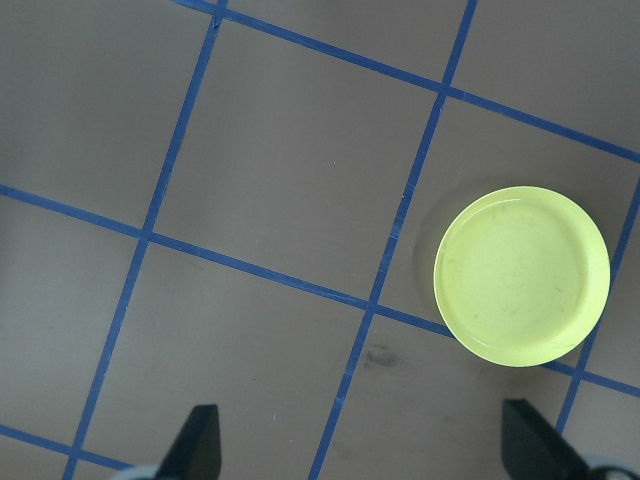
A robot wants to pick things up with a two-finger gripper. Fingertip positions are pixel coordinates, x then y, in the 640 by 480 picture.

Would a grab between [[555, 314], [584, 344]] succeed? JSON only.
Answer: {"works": true}

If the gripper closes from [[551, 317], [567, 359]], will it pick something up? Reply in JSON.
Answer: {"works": true}

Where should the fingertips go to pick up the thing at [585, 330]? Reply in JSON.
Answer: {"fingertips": [[564, 289], [609, 313]]}

